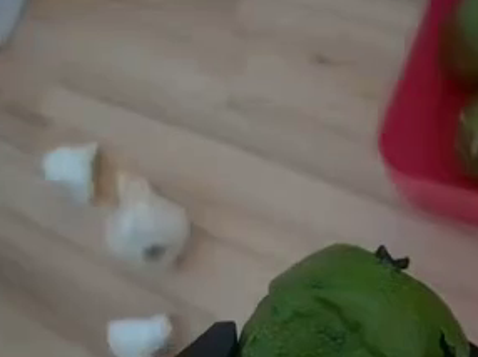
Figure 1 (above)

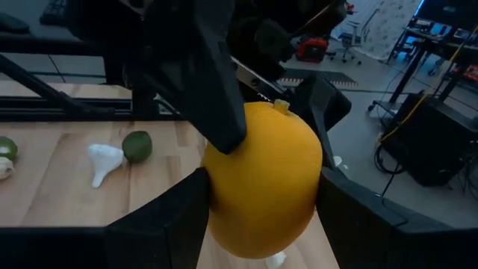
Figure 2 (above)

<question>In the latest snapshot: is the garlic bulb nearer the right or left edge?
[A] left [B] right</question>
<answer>[A]</answer>
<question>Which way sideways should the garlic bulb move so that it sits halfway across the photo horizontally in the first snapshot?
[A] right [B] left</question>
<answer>[A]</answer>
